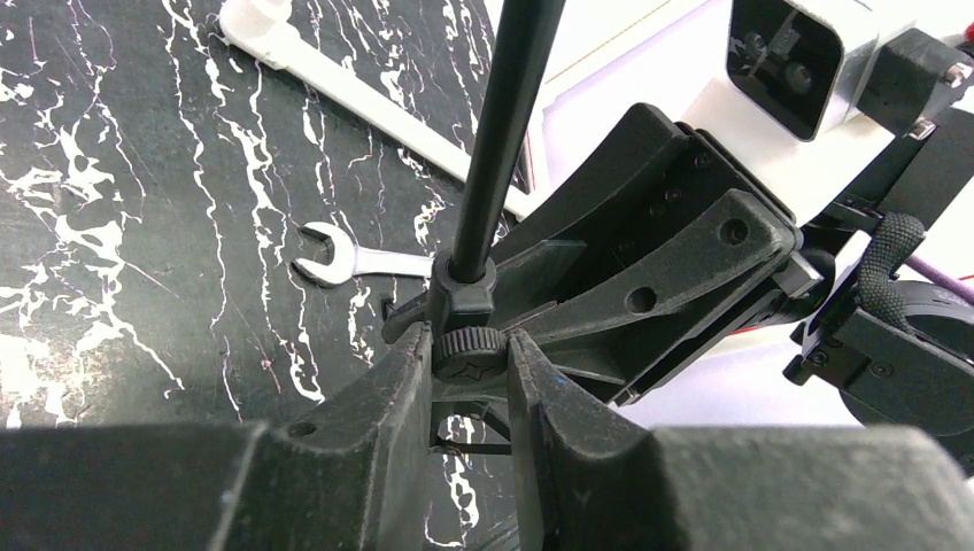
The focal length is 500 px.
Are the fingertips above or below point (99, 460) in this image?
above
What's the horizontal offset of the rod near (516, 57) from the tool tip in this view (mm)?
10 mm to the right
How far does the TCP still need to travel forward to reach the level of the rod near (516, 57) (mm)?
10 mm
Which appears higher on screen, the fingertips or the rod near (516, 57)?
the rod near (516, 57)
